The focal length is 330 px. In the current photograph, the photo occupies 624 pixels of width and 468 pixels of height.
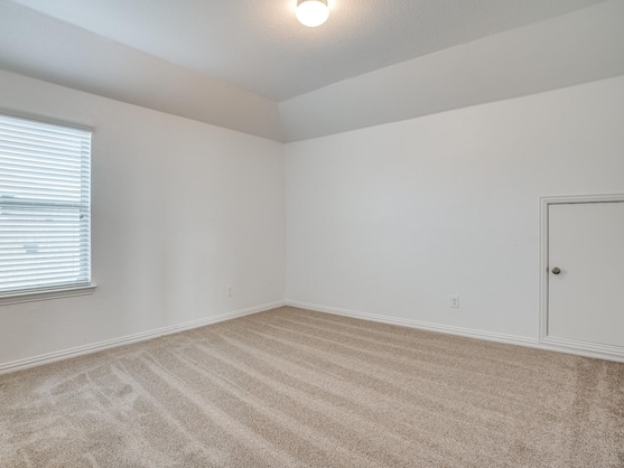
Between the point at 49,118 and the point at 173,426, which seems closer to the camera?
the point at 173,426

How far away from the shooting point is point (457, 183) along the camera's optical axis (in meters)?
3.90

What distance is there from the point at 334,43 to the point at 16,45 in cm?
259

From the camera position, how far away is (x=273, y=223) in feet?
17.3

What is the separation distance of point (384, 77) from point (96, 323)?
3.99 metres

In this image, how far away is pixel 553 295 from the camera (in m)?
3.38

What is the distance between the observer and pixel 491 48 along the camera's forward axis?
3.06 m

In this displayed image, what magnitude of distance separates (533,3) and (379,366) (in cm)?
313

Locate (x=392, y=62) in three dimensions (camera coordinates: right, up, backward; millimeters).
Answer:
(821, 1754, -3416)

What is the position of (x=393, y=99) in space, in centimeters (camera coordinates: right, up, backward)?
(96, 158, -392)

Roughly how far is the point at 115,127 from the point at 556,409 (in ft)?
14.9

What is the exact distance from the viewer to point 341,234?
15.9 feet

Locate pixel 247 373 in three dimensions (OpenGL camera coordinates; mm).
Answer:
(-561, -1201, -2852)

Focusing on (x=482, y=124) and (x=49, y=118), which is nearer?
(x=49, y=118)

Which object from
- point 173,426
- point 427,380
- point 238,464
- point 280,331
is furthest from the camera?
point 280,331

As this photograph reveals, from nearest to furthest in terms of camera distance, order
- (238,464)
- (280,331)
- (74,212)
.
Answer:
(238,464) → (74,212) → (280,331)

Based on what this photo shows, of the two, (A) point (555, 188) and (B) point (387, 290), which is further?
(B) point (387, 290)

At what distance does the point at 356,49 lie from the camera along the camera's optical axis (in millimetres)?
3122

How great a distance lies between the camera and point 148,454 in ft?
5.96

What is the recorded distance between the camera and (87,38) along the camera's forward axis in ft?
9.13

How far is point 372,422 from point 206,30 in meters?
3.22

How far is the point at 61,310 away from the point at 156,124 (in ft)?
7.15

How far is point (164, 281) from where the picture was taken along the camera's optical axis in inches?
153
